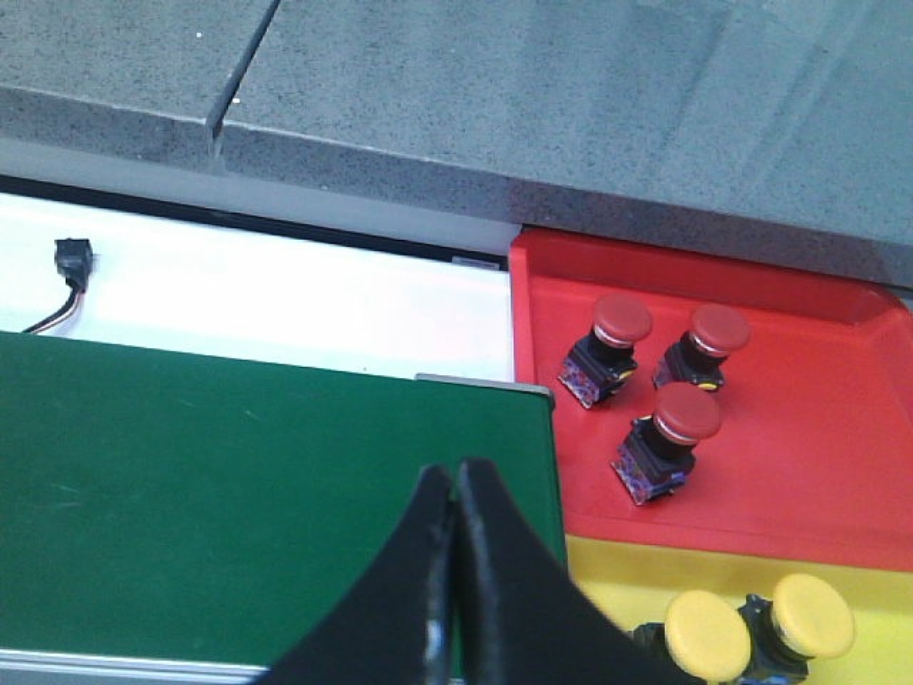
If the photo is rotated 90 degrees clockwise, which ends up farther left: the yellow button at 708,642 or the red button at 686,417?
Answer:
The yellow button.
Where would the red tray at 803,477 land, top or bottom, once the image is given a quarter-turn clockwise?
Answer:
Bottom.
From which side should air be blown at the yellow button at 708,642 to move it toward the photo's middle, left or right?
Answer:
Right.
